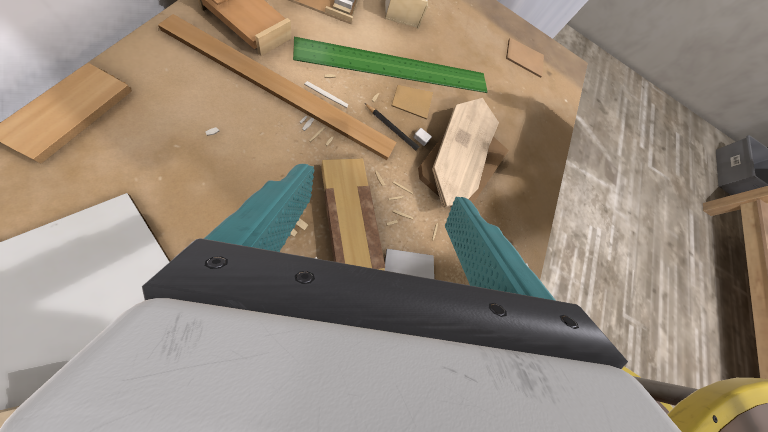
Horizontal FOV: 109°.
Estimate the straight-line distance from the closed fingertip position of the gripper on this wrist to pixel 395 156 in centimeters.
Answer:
20.3

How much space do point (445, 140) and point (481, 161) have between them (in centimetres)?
5.7

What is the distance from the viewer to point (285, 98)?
348mm

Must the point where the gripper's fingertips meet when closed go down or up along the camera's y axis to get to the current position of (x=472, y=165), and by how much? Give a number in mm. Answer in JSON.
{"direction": "up", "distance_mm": 55}

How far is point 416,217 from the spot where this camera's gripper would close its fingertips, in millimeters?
176

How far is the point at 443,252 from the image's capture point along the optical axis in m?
0.350

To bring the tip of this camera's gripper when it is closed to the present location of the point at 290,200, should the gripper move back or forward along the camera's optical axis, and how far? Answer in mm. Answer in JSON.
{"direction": "back", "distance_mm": 54}

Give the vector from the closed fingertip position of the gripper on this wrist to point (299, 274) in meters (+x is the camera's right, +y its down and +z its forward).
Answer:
(-0.020, 0.026, -0.118)

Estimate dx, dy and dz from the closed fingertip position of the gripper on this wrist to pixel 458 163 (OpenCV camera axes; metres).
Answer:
(0.099, -0.057, 0.178)

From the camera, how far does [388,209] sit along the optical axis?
1.142 feet

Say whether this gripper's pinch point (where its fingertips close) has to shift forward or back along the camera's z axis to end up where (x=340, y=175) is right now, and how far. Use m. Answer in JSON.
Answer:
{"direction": "forward", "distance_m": 0.139}

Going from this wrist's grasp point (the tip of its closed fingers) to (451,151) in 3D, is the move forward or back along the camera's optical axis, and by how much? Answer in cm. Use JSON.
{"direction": "forward", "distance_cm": 18.1}

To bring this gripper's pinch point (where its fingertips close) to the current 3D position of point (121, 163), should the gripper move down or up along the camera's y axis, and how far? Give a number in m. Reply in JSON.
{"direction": "up", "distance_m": 0.041}

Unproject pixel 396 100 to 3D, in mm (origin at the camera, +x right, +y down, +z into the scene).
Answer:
(18, -168, 402)

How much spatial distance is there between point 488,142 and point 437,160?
92 mm

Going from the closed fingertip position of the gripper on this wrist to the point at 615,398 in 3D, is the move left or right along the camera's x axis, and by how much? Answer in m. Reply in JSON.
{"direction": "right", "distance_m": 0.047}

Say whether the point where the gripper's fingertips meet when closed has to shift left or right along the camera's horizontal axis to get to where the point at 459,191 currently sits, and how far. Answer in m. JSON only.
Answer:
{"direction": "right", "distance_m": 0.096}

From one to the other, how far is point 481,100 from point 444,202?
0.184 metres

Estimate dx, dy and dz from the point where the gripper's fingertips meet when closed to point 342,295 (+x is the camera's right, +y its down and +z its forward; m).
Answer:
(-0.009, 0.031, -0.120)

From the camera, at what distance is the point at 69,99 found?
0.279m
